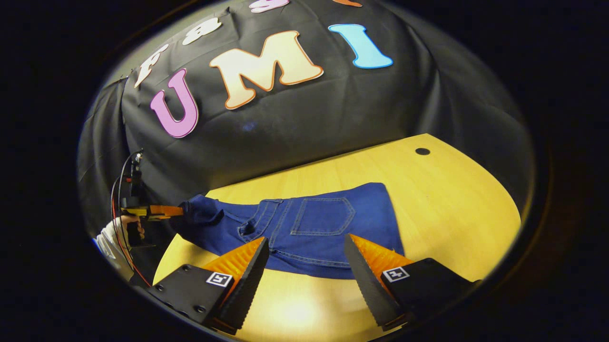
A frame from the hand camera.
distance from camera to the back pocket seen at (323, 216) in inches? Number only.
12.1
Say which is nearer to the lens: the spot at pixel (395, 119) or the spot at pixel (276, 202).
spot at pixel (276, 202)
In terms of distance to the camera, which is greater: the spot at pixel (187, 152) or the spot at pixel (289, 72)?
spot at pixel (187, 152)
